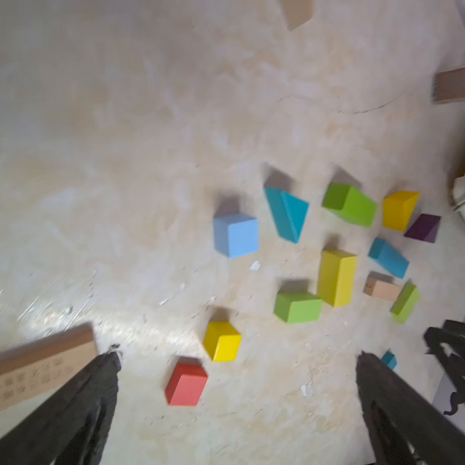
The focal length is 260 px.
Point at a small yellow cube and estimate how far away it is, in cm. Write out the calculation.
Position in the image: (223, 338)
Edges: (204, 337), (239, 346)
Size in pixels = √((239 - 204)² + (346 - 337)²) = 36 px
Physical size ≈ 3.4 cm
Depth = focal length · physical size / size in pixels = 260 · 3.4 / 36 = 24.6 cm
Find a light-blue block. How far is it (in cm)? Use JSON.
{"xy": [235, 228], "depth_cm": 22.0}
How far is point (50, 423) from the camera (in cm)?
6.6
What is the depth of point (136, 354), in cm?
22.8
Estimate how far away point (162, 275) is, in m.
0.227
